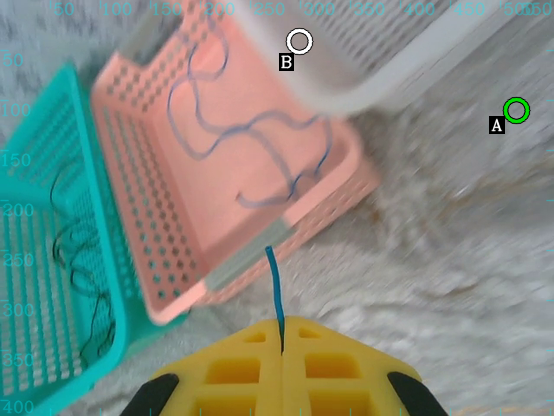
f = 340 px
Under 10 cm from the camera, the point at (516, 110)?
No
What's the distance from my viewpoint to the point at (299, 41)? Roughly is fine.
26 cm
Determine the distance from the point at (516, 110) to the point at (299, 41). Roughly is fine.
16 cm
